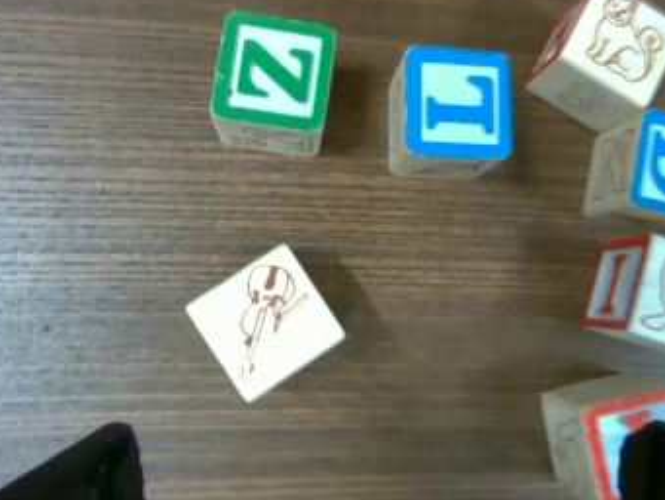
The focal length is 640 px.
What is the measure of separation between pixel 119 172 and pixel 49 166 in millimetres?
20

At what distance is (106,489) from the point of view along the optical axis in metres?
0.09

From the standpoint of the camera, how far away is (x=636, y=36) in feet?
0.58

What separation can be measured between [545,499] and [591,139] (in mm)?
117

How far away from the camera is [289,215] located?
0.651 ft

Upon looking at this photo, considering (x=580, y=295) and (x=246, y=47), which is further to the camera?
(x=580, y=295)

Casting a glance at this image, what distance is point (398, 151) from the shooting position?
18.3cm

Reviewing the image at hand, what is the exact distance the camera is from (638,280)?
0.17 meters

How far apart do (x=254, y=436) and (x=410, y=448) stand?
0.154ft

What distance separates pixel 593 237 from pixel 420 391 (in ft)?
0.25

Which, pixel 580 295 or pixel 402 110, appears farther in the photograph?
pixel 580 295

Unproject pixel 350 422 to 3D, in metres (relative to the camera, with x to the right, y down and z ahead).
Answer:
(0.006, 0.052, 0.194)

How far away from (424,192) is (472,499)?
96mm

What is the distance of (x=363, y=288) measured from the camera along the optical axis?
197 mm

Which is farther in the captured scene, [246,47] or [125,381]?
[125,381]

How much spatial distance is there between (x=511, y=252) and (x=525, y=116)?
46 millimetres

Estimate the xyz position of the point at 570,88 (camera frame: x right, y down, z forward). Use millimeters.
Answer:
(74, -50, 189)

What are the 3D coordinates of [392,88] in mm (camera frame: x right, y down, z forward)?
(19, -49, 193)

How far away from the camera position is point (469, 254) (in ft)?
0.66

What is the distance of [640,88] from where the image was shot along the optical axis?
0.577 feet

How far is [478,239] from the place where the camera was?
200mm
